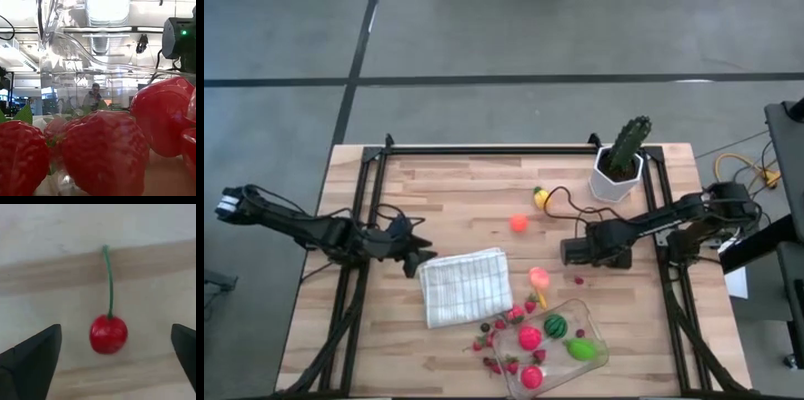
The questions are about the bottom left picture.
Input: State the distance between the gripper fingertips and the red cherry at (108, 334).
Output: My estimate: 15 millimetres.
